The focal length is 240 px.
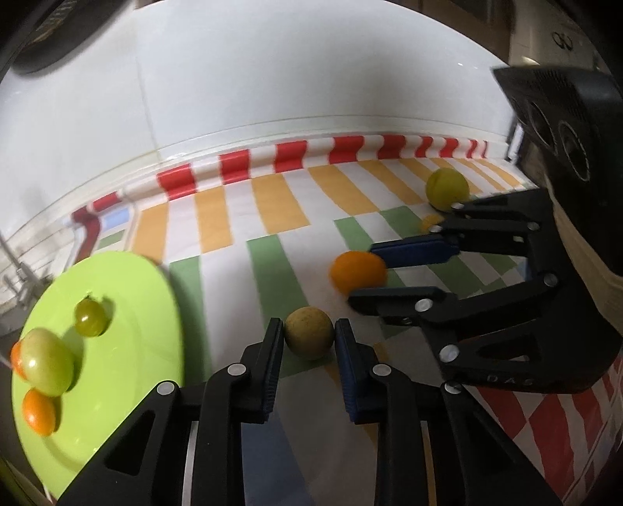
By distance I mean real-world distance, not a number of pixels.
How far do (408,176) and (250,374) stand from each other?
290 mm

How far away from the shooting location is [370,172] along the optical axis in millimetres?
275

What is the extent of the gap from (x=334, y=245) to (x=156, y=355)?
0.489 feet

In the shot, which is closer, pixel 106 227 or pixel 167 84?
pixel 167 84

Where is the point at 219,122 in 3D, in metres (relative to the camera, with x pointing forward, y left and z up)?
(0.222, 0.100, 0.160)

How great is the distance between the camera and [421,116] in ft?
0.965

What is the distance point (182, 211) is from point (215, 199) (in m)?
0.039

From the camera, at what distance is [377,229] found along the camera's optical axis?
7.98 inches

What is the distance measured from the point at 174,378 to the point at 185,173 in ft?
0.699

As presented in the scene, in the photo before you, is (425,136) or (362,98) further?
(425,136)

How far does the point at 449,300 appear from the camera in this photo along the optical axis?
0.091m

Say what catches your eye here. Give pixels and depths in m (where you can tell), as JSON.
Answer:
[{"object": "small green tomato", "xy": [92, 315]}, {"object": "lime-green plate", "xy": [129, 296], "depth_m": 0.139}, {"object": "dull yellow-brown round fruit", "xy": [310, 338], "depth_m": 0.113}]

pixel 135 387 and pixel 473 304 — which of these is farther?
pixel 135 387

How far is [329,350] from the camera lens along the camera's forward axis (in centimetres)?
13.0

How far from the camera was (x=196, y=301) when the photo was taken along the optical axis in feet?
0.499

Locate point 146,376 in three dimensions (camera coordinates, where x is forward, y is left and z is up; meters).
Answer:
(0.101, 0.091, -0.063)

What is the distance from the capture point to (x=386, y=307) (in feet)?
0.372

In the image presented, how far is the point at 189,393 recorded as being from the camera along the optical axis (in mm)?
68
